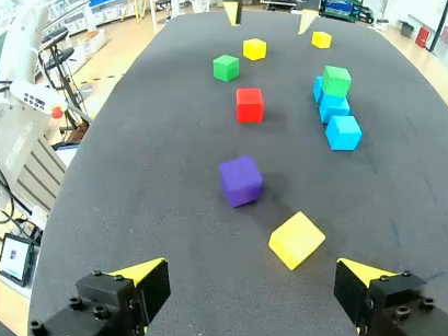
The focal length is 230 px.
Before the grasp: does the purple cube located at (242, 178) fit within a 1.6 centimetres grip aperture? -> no
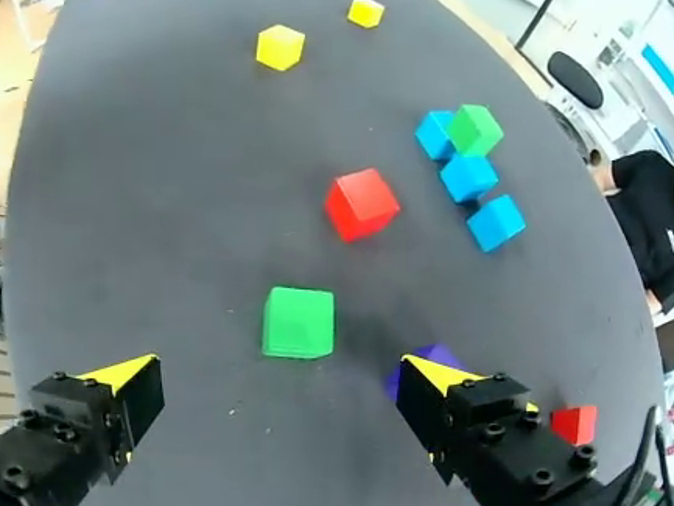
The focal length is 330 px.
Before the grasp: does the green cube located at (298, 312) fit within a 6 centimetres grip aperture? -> yes
